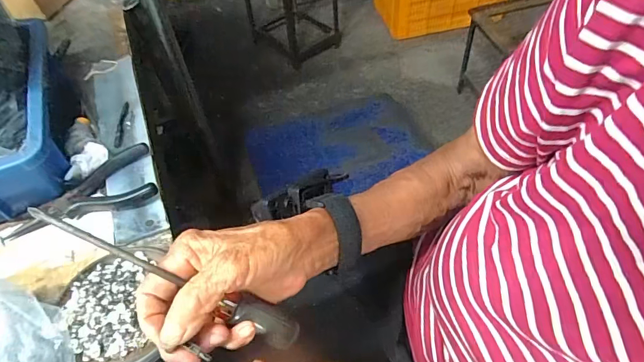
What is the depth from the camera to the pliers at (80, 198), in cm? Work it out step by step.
Edge pixels: (3, 240), (147, 145)
Physical size across the view: about 17.8 cm
Size in pixels = sqrt((147 - 3)^2 + (240 - 145)^2) = 173 px
Focal length: about 410 px
Depth = focal length * physical size / size in pixels = 410 * 17.8 / 173 = 42.2 cm
